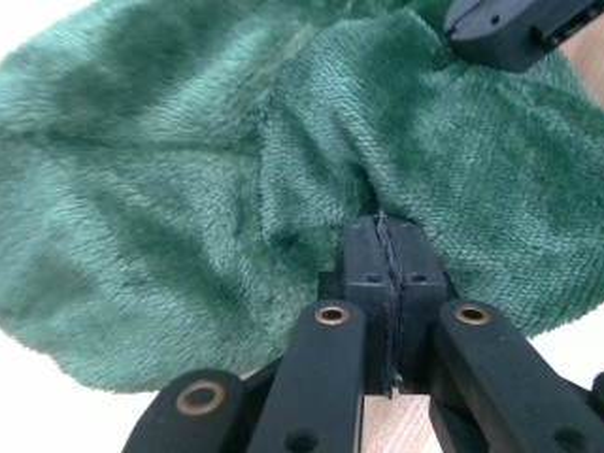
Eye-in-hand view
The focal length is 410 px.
Query: Find out if the cloth at (219, 189) is farther than 7cm from the camera
Result: Yes
Query: What's the distance from my viewpoint to pixel (265, 199)? Answer in a sentence.
Result: Relative to the camera, pixel (265, 199) sits at a depth of 9.9cm.
Query: camera to pixel (316, 374) distance pls
Answer in a sentence.
Result: Seen from the camera, pixel (316, 374) lies at a depth of 5.4cm.
Query: Tell which is farther away: pixel (89, 414) or pixel (219, 257). Answer in a sentence.
Result: Ranking pixel (89, 414) and pixel (219, 257) by depth, the farther comes out as pixel (89, 414).
